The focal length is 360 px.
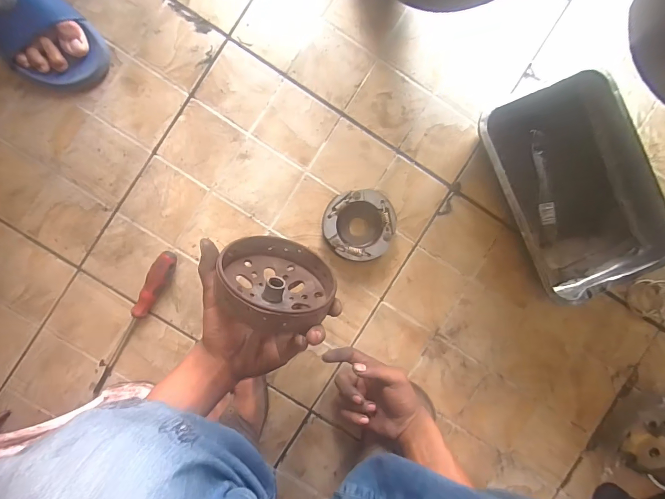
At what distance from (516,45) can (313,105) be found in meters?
0.344

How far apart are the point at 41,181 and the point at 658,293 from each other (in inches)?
36.71

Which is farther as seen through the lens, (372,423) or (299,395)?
(299,395)

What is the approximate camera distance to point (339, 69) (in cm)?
55.0

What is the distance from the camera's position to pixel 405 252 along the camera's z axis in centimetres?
55.2

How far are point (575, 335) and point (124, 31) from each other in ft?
2.665

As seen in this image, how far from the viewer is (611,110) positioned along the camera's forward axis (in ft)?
1.789

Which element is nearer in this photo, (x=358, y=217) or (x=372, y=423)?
(x=372, y=423)

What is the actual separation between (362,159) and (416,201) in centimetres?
10.4

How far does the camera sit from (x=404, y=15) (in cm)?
56.1

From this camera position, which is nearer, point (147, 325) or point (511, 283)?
point (147, 325)

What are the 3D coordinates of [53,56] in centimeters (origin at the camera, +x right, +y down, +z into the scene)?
(-38.6, -26.6, 49.2)

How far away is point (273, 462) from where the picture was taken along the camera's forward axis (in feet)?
1.704

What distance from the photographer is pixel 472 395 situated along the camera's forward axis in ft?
1.822

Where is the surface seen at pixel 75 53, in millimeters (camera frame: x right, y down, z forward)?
(-356, -270, 494)

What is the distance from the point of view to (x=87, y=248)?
509mm

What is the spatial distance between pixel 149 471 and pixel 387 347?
43.1 cm

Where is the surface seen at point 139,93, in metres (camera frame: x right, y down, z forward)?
(-0.284, -0.227, 0.524)

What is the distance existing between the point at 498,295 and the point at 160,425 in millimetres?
517

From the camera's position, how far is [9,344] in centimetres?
49.5

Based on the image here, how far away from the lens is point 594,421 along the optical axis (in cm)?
56.5
